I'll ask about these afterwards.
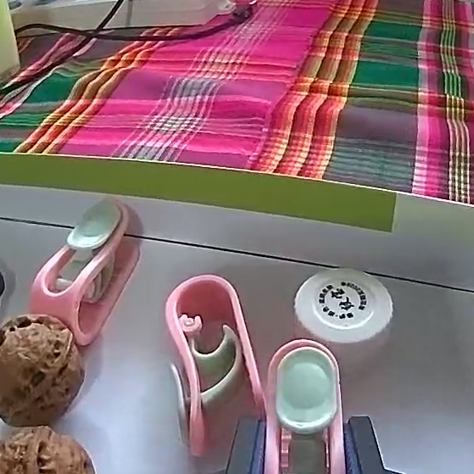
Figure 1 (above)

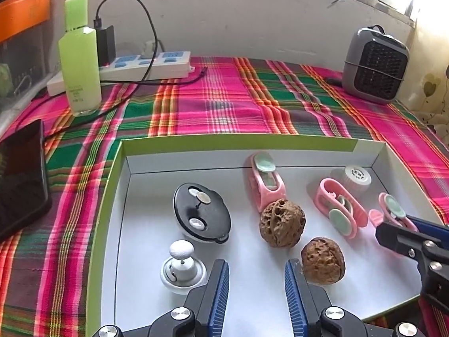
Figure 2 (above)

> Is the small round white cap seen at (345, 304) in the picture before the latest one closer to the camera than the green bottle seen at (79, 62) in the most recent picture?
yes
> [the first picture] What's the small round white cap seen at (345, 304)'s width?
2.7 centimeters
